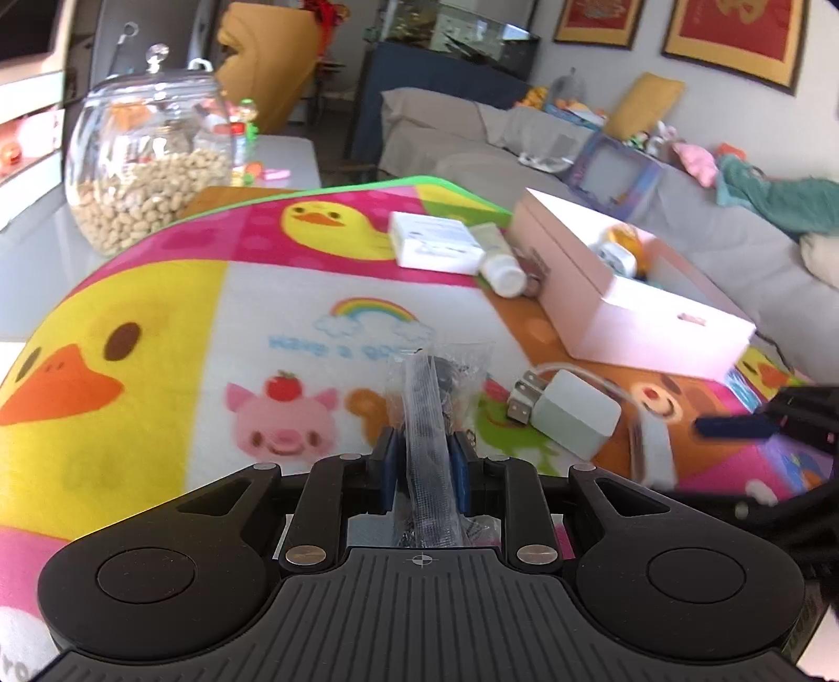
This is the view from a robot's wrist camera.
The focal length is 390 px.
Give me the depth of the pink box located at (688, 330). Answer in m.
About 0.257 m.
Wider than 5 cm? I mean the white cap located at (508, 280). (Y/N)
N.
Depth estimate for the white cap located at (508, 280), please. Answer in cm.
About 29.9 cm.
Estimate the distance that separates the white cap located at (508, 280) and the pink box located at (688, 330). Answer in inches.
About 6.1 in.
